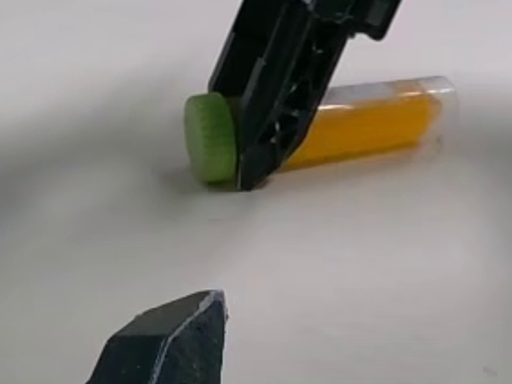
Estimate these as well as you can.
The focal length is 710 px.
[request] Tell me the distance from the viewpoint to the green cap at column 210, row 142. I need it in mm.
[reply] 260 mm.
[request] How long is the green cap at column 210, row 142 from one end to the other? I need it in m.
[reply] 0.035 m.
